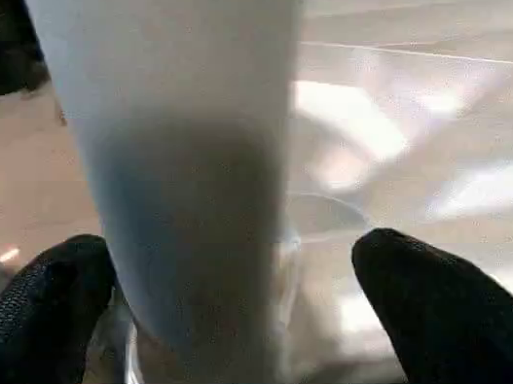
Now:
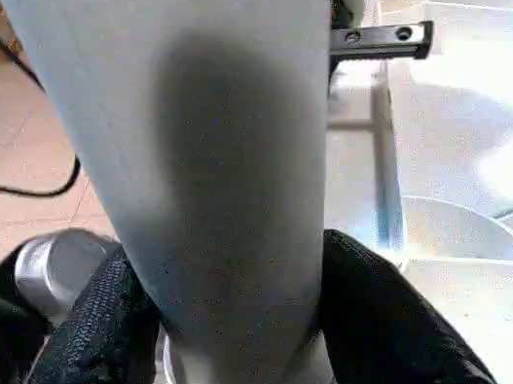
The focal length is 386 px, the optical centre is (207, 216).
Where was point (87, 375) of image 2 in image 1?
on the gripper
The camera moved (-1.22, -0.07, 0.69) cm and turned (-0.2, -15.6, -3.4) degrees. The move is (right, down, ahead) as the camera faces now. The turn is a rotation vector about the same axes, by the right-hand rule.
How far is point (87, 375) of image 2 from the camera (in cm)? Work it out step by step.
Match in image 1: it moves with the camera, so can't triangulate
Depth ≈ 6.4 cm
